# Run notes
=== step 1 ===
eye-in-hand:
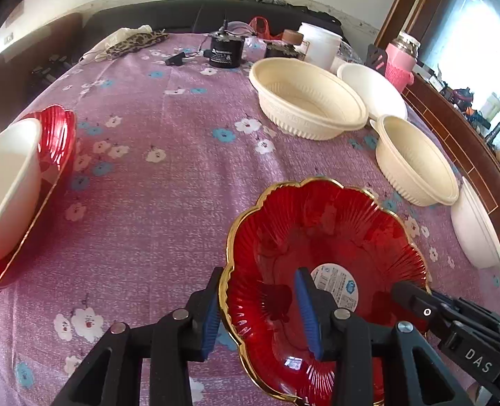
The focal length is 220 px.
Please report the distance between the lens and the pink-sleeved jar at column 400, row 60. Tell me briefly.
That's 27.5 cm.
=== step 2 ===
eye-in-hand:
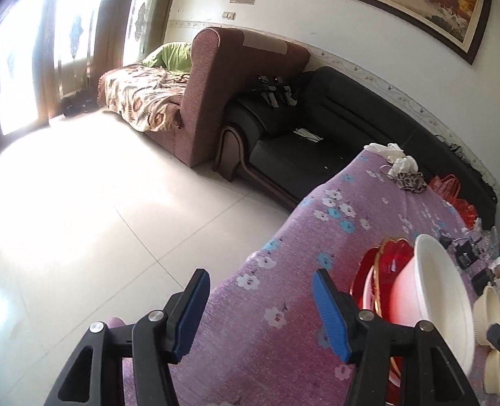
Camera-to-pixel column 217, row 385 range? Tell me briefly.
That's 11.8 cm.
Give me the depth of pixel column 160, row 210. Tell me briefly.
Pixel column 160, row 210 sits about 115.2 cm away.
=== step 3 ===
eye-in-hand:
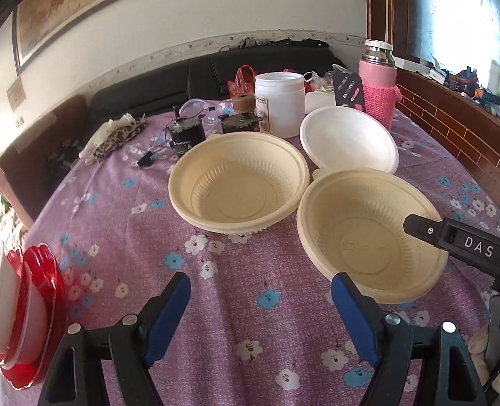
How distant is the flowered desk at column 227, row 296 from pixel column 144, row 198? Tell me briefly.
About 19.8 cm apart.
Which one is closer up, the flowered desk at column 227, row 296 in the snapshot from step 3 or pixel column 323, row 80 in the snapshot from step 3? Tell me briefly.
Should be the flowered desk at column 227, row 296 in the snapshot from step 3.
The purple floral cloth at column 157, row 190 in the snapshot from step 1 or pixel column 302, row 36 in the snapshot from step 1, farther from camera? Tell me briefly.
Looks like pixel column 302, row 36 in the snapshot from step 1.
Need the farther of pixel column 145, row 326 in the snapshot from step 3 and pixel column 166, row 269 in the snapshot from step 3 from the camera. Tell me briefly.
Pixel column 166, row 269 in the snapshot from step 3, by depth.
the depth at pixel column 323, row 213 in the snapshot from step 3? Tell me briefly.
19.5 cm.
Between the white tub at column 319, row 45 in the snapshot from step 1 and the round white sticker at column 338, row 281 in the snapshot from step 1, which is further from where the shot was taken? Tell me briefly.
The white tub is the farther one.
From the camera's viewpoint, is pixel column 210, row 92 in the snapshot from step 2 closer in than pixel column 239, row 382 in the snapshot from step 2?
nope
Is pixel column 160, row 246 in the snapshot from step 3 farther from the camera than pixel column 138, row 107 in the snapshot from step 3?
nope
